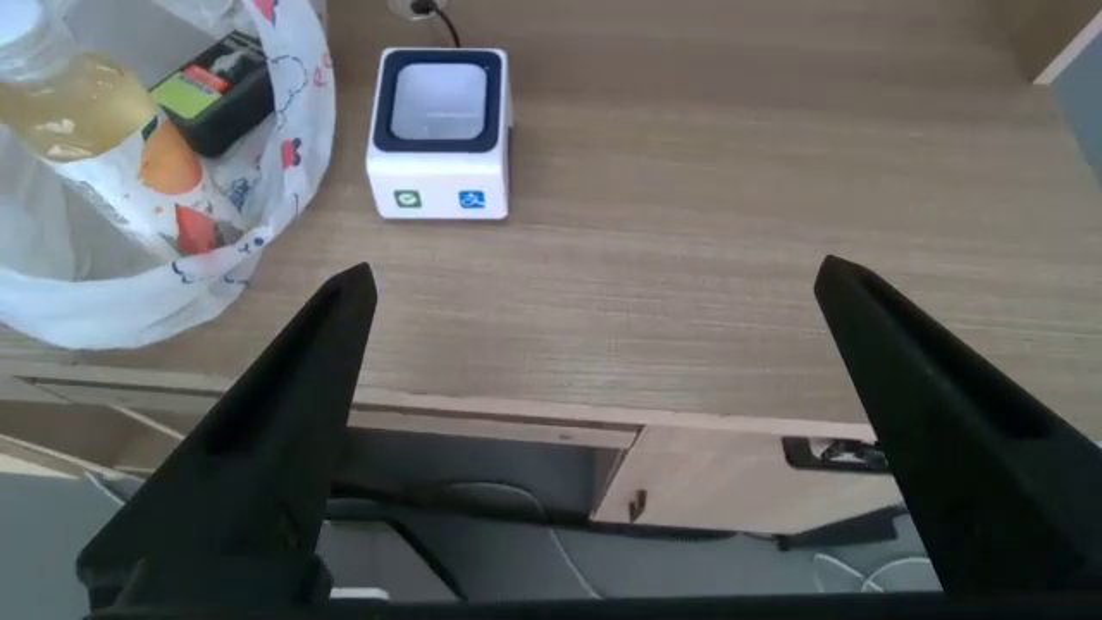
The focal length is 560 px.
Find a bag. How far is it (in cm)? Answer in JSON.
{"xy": [121, 312], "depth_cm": 33.0}
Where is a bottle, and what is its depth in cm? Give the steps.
Position in the image: (81, 112)
Opposite edges: (66, 178), (145, 90)
Span in the image = sqrt((145 - 66)^2 + (178 - 90)^2) = 118 px
Actual span: about 6.2 cm
Depth = focal length * actual span / span in the image = 560 * 6.2 / 118 = 29.4 cm
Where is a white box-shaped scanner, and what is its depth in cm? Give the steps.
Position in the image: (441, 117)
Opposite edges: (438, 217), (441, 48)
Span in the image = sqrt((441 - 438)^2 + (217 - 48)^2) = 169 px
Actual span: about 12.4 cm
Depth = focal length * actual span / span in the image = 560 * 12.4 / 169 = 41.1 cm
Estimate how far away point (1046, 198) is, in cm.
45.9
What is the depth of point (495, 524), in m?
1.003
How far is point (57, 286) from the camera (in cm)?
29.1
